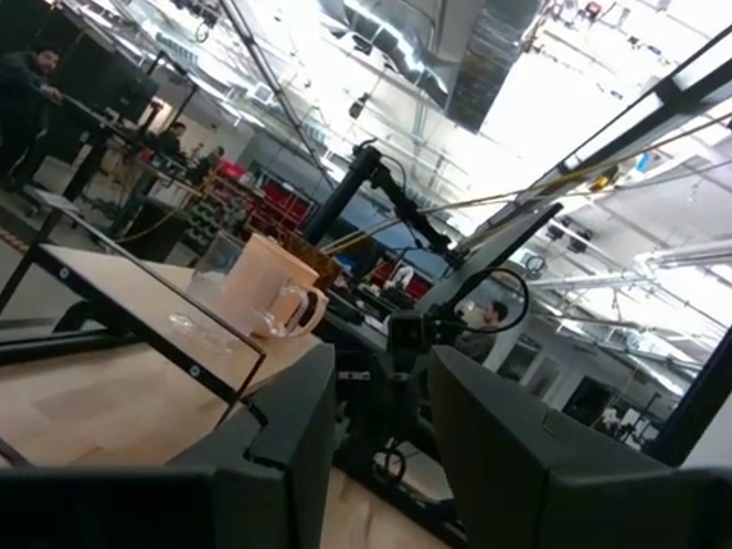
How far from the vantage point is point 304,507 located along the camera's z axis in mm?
65

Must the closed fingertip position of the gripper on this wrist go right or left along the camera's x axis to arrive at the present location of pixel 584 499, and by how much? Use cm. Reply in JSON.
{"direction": "right", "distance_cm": 1.9}

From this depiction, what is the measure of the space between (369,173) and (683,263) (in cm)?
353.7

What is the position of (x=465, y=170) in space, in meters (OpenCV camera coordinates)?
(0.861, -0.909, 4.367)

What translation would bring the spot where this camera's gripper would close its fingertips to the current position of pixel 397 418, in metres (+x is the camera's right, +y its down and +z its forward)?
(0.042, 0.199, 0.642)

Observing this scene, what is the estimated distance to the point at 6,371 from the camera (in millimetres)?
455

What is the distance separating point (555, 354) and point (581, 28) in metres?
2.68

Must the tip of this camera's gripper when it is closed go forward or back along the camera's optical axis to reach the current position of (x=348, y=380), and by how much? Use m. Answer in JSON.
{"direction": "forward", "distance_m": 0.646}

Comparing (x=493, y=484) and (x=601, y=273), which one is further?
(x=601, y=273)

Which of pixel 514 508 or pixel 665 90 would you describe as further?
pixel 665 90

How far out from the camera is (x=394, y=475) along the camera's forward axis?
30.31 inches

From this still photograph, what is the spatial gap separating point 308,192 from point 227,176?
0.76 meters

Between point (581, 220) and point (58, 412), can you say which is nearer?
point (58, 412)

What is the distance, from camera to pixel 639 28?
8.741ft

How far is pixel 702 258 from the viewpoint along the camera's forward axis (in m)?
3.65

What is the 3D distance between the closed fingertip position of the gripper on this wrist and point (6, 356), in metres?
0.50

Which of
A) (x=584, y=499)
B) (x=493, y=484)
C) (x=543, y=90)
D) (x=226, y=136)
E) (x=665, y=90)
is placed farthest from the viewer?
(x=226, y=136)

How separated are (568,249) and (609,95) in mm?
1526

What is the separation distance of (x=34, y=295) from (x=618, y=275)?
4.10 m

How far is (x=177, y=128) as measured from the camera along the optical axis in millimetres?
4212

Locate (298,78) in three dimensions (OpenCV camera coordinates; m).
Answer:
(-0.619, -1.767, 4.434)

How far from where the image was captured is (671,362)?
4226mm

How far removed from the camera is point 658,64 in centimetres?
277.4

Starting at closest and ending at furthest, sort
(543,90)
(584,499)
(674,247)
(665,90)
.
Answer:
(584,499) < (665,90) < (543,90) < (674,247)

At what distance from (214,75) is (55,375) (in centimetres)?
442.3

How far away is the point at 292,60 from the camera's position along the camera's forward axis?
14.409ft

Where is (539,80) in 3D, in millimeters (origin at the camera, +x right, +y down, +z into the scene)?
(1139, -1286, 3333)
